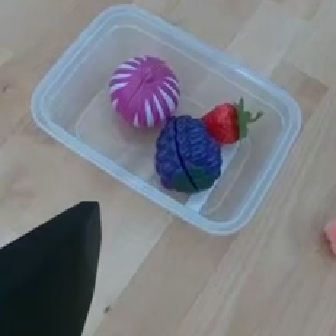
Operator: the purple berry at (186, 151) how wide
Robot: I'd say 5 cm.
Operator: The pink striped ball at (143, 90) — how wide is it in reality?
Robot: Probably around 5 cm.
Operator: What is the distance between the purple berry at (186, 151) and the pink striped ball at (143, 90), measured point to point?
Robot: Roughly 6 cm.
